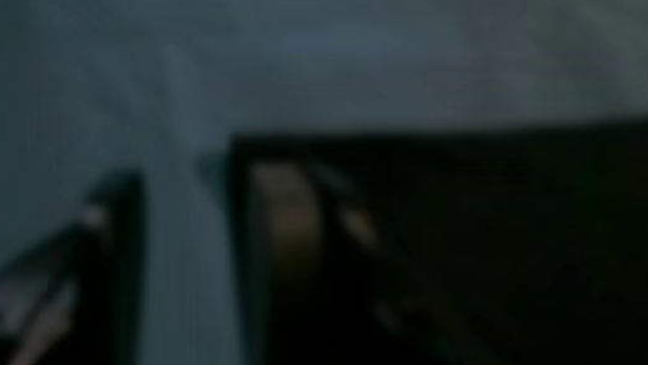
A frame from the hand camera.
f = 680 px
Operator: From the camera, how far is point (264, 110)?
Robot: Depth: 27 cm.
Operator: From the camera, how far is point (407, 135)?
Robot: Depth: 28 cm.
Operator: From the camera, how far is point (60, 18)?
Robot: Depth: 27 cm.
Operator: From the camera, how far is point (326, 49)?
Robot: Depth: 29 cm.
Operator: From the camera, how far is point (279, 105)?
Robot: Depth: 27 cm.
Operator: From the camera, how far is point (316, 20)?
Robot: Depth: 29 cm.
